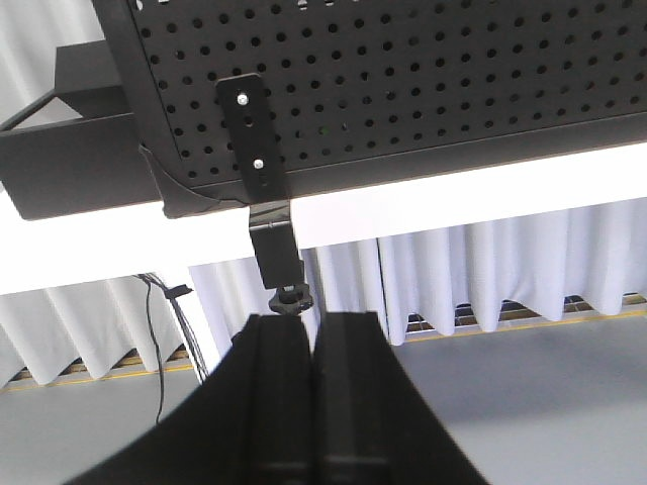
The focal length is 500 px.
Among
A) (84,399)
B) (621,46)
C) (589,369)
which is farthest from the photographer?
(84,399)

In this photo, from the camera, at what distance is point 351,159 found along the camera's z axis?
1.151 ft

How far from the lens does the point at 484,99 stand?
1.080 feet

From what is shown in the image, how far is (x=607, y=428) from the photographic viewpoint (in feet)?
3.514

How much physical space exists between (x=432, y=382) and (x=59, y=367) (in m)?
1.055

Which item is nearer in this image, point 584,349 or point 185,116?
point 185,116

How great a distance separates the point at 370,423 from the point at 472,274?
128.4 cm

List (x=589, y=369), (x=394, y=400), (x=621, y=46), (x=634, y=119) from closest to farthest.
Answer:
1. (x=394, y=400)
2. (x=621, y=46)
3. (x=634, y=119)
4. (x=589, y=369)

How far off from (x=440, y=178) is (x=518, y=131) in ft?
0.196

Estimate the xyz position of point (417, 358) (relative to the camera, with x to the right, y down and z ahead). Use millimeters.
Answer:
(282, 366, 1332)

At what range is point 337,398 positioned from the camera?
81mm

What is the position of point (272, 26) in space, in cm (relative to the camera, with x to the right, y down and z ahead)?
(-2.3, -11.8, 30.3)

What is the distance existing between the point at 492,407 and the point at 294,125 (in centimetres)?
106.2

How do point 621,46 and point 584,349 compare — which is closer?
point 621,46

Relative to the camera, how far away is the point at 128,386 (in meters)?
1.409

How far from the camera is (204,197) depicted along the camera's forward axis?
0.365 meters

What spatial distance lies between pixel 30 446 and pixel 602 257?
1.528 metres

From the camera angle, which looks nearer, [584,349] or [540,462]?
[540,462]

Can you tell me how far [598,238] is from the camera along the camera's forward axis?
4.065 ft

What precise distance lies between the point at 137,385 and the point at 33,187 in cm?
115.4

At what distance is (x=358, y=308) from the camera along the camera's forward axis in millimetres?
1315

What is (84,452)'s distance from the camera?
124.5 centimetres

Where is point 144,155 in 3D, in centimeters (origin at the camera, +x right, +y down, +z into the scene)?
(-11.6, -4.6, 34.6)
